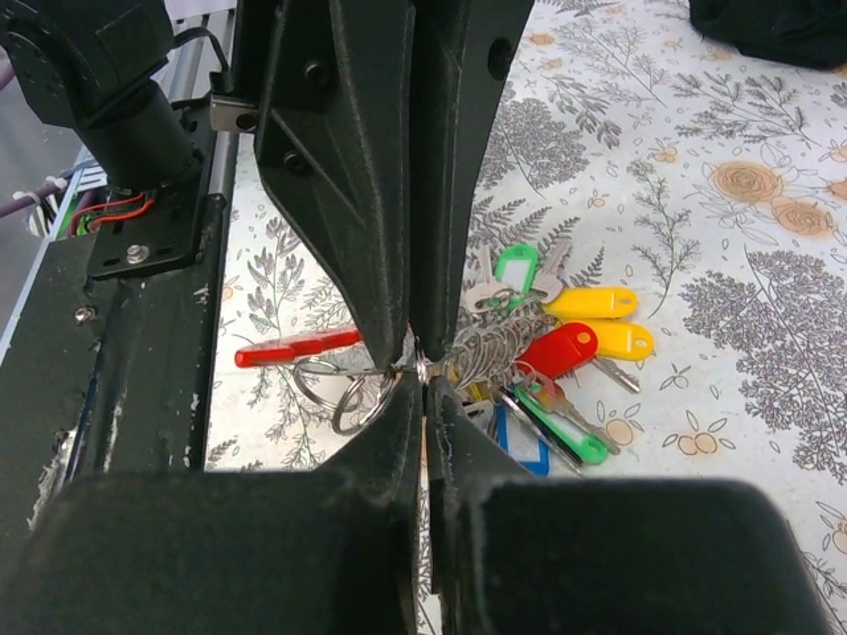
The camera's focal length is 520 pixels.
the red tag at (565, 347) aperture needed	0.02 m
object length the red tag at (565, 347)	0.04 m
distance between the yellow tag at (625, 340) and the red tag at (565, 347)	0.03 m
